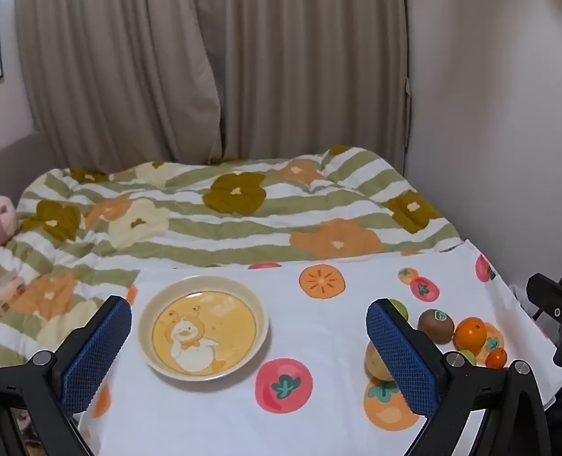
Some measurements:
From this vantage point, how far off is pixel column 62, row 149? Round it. 122 cm
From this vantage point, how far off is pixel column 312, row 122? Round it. 139 cm
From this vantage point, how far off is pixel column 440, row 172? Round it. 117 cm
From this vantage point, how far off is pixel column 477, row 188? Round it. 93 cm
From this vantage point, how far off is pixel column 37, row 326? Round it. 52 cm
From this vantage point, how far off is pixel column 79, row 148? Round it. 125 cm
